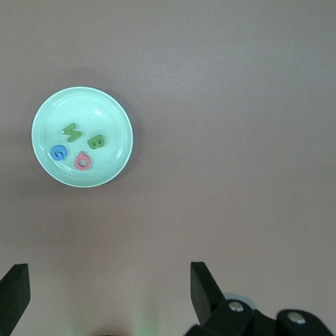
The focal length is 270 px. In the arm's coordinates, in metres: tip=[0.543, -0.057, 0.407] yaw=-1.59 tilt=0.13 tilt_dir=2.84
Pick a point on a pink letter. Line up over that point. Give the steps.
Pink letter: pixel (83, 161)
Where the gripper would land: (127, 151)
Gap right in the image ≈ -0.091 m
Gap up in the image ≈ -0.022 m
Image right, in the arm's axes = (cos(yaw), sin(yaw)) = (cos(-1.59), sin(-1.59)) = (-0.019, -1.000)
Image up, in the arm's axes = (-sin(yaw), cos(yaw)) = (1.000, -0.019)
Move = gap right × image right + gap up × image up = -0.091 × (-0.019, -1.000) + (-0.022) × (1.000, -0.019) = (-0.020, 0.091) m
Target = tip + move = (0.543, -0.057) + (-0.020, 0.091) = (0.523, 0.034) m
Distance to move = √((-0.020)² + 0.091²) = 0.093 m
Lined up already (within 0.02 m)? 0.093 ≥ 0.02, so no
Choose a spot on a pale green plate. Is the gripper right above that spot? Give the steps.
Pale green plate: pixel (116, 124)
Where the gripper would land: (127, 151)
Gap right in the image ≈ -0.022 m
Gap up in the image ≈ 0.053 m
Image right, in the arm's axes = (cos(yaw), sin(yaw)) = (cos(-1.59), sin(-1.59)) = (-0.019, -1.000)
Image up, in the arm's axes = (-sin(yaw), cos(yaw)) = (1.000, -0.019)
Move = gap right × image right + gap up × image up = -0.022 × (-0.019, -1.000) + 0.053 × (1.000, -0.019) = (0.053, 0.021) m
Target = tip + move = (0.543, -0.057) + (0.053, 0.021) = (0.596, -0.036) m
Distance to move = √(0.053² + 0.021²) = 0.057 m
Lined up (within 0.02 m)? 0.057 ≥ 0.02, so no
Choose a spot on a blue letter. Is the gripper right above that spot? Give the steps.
Blue letter: pixel (61, 153)
Where the gripper would land: (127, 151)
Gap right in the image ≈ -0.135 m
Gap up in the image ≈ -0.005 m
Image right, in the arm's axes = (cos(yaw), sin(yaw)) = (cos(-1.59), sin(-1.59)) = (-0.019, -1.000)
Image up, in the arm's axes = (-sin(yaw), cos(yaw)) = (1.000, -0.019)
Move = gap right × image right + gap up × image up = -0.135 × (-0.019, -1.000) + (-0.005) × (1.000, -0.019) = (-0.002, 0.135) m
Target = tip + move = (0.543, -0.057) + (-0.002, 0.135) = (0.541, 0.078) m
Distance to move = √((-0.002)² + 0.135²) = 0.135 m
Lined up (within 0.02 m)? 0.135 ≥ 0.02, so no
